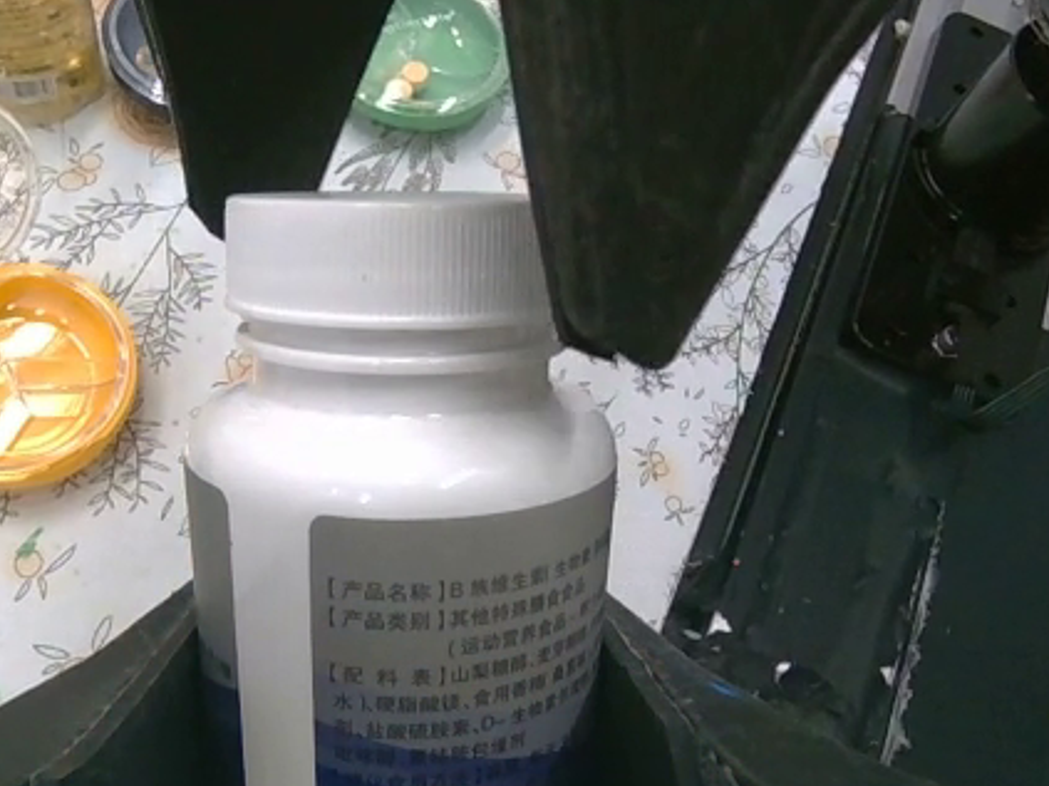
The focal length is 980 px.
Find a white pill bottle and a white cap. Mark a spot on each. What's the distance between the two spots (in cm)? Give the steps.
White pill bottle: pixel (400, 494), depth ≈ 9.3 cm
White cap: pixel (323, 259), depth ≈ 9.3 cm
Difference in the image plane ≈ 2.4 cm
Depth difference = 9.3 − 9.3 = 0.0 cm
Total distance = √(difference in the image plane² + depth difference²) = √(2.4² + 0.0²) = 2.4 cm
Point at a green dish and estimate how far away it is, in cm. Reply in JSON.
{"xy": [440, 23], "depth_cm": 37.3}
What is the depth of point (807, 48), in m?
0.078
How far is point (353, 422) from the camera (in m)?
0.096
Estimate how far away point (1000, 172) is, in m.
0.353
